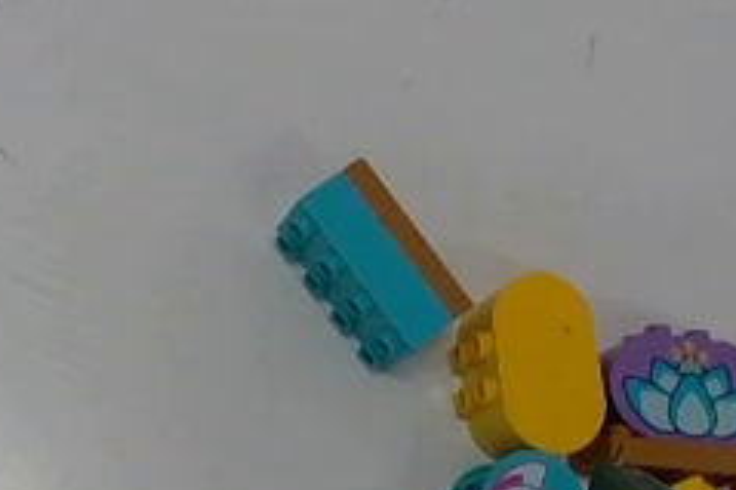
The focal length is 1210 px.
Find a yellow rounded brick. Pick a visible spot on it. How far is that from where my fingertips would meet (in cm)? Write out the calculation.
Where the fingertips would meet: pixel (249, 485), depth ≈ 14.9 cm
Yellow rounded brick: pixel (528, 340), depth ≈ 40.6 cm
Ahead = object depth - fingertip depth = 40.6 - 14.9 = 25.7 cm
Right of the fingertips ≈ 8.3 cm
Down from the fingertips ≈ -2.0 cm
Total distance = √(ahead² + right² + down²) = √(25.7² + 8.3² + (-2.0)²) = 27.1 cm
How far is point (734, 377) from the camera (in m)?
0.425
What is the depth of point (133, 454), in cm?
39.3
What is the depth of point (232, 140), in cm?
42.7
